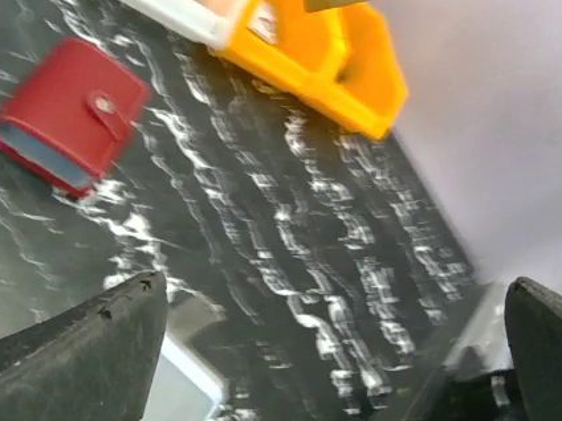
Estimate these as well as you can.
Tell me how far into the scene the holder at [175, 403] sits, measured from the camera. In cm, please. Number only.

34.3

how far left or right do the fingers have to go to be in line with the holder at [175, 403]
In cm, please.

9.7 left

